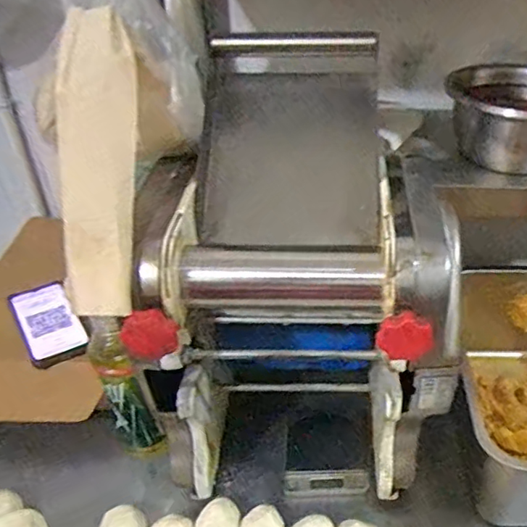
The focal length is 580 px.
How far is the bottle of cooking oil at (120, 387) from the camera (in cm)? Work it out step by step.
Opposite edges: (96, 322), (149, 454)
Actual size ≈ 17.1 cm
Size in pixels = sqrt((149 - 96)^2 + (454 - 322)^2) = 142 px
Depth = focal length * actual size / size in pixels = 580 * 17.1 / 142 = 69.8 cm
